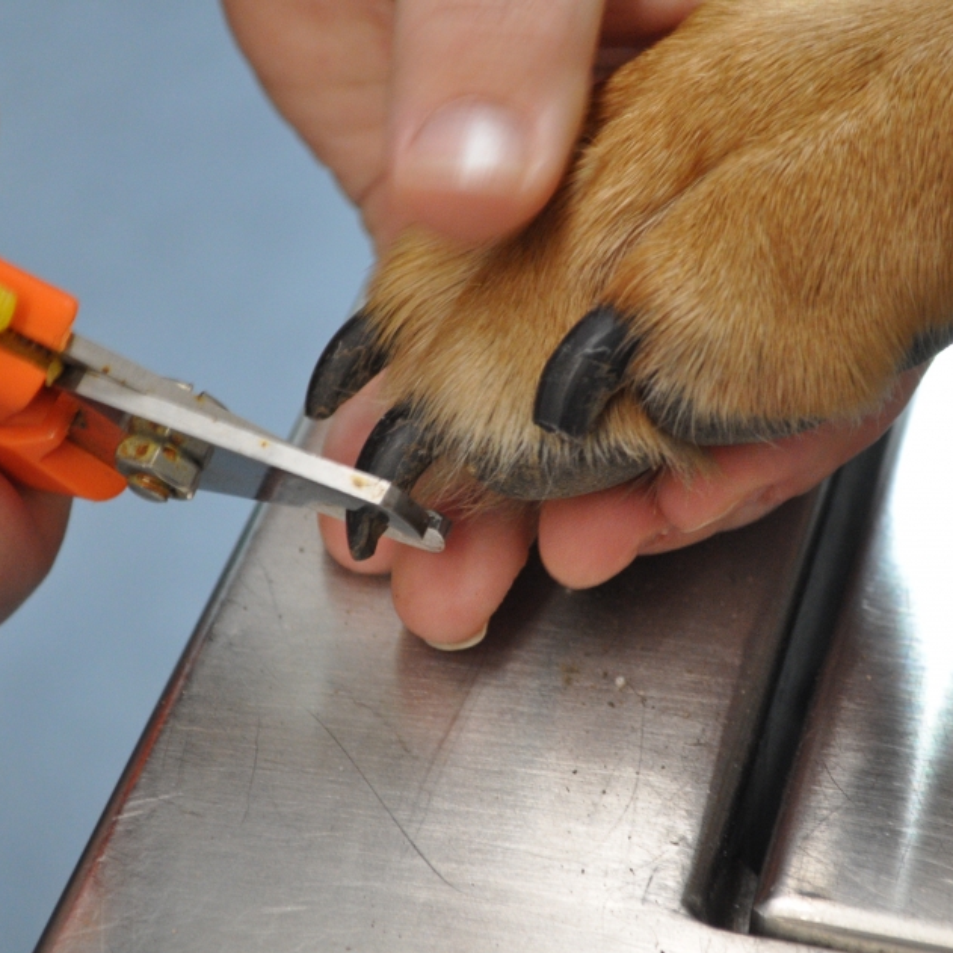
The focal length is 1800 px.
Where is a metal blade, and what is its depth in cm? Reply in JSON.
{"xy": [243, 447], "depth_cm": 22.3}
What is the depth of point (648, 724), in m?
0.246
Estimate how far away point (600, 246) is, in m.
0.231
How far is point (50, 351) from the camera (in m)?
0.221
